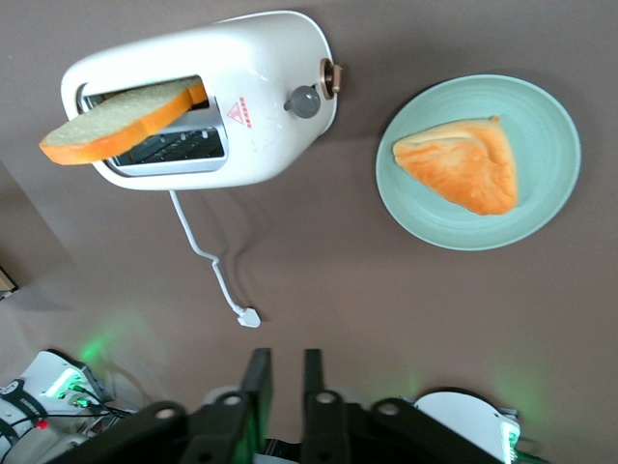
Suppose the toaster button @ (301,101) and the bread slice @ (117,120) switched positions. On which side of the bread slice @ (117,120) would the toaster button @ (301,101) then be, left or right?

left

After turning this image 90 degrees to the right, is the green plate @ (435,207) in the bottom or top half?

bottom

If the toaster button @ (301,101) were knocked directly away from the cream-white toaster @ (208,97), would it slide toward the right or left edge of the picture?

right

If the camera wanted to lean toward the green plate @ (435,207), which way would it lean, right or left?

right

